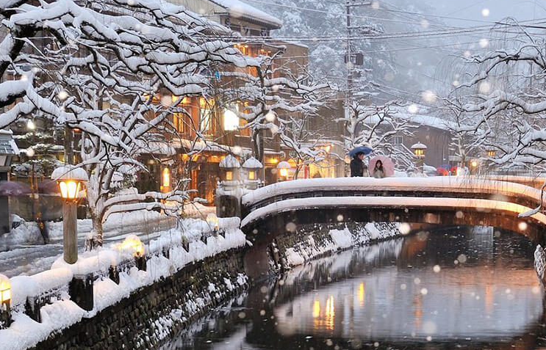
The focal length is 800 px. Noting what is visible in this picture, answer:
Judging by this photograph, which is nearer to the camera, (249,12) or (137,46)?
(137,46)

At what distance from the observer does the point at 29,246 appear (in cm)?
3051

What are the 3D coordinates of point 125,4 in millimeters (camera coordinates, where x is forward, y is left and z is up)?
(11572, 2099, 2428)

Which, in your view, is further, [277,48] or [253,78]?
[277,48]

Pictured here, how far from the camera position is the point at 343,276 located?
114 ft

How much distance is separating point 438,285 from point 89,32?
23481 millimetres

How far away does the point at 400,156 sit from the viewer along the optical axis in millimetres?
68916

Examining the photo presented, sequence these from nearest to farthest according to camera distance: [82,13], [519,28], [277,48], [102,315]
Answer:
[82,13], [102,315], [519,28], [277,48]

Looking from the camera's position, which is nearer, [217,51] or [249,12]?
[217,51]

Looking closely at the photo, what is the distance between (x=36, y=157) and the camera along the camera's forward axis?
3541 centimetres

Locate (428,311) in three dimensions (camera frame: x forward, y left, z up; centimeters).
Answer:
(2664, -522, -460)

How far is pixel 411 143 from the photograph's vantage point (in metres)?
77.4

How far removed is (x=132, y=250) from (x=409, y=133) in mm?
52711

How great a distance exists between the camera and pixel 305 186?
3231 cm

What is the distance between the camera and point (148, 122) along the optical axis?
2187 cm

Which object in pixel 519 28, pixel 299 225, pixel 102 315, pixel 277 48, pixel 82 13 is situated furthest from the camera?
pixel 277 48

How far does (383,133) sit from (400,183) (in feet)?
97.0

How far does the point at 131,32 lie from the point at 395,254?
33.0m

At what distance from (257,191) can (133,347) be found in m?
13.6

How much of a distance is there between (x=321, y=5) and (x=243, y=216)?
50286 mm

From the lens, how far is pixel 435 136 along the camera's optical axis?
78672mm

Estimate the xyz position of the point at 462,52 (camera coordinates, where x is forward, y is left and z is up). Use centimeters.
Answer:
(2877, -686, 444)

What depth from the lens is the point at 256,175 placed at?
131ft
